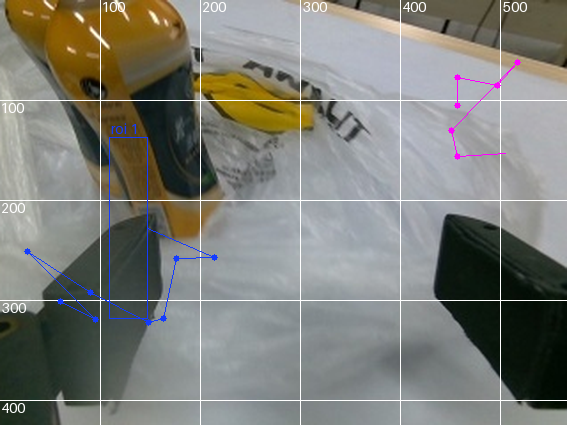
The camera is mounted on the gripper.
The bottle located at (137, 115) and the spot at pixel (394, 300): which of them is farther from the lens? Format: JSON {"value": "spot at pixel (394, 300)"}
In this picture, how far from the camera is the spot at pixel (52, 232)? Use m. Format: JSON {"value_m": 0.236}
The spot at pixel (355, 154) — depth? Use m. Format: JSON {"value_m": 0.261}
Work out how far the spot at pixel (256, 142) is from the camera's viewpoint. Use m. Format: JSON {"value_m": 0.268}
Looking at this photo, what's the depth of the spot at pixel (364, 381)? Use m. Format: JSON {"value_m": 0.185}
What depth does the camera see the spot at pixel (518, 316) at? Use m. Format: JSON {"value_m": 0.075}
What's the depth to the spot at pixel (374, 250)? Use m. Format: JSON {"value_m": 0.227}
